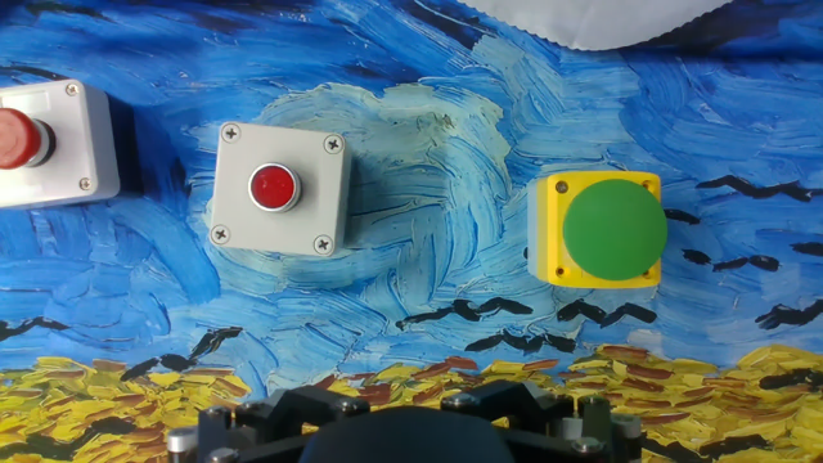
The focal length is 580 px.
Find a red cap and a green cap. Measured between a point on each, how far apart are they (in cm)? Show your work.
Red cap: pixel (279, 189), depth ≈ 32.9 cm
Green cap: pixel (611, 228), depth ≈ 34.2 cm
Offset across the image ≈ 19.3 cm
Depth offset = 34.2 - 32.9 = 1.3 cm
Straight-line distance = sqrt(offset across the image^2 + depth offset^2) = sqrt(19.3^2 + 1.3^2) = 19.3 cm
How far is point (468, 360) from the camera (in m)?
0.42
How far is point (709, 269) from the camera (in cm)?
42.9
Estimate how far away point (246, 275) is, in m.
0.42
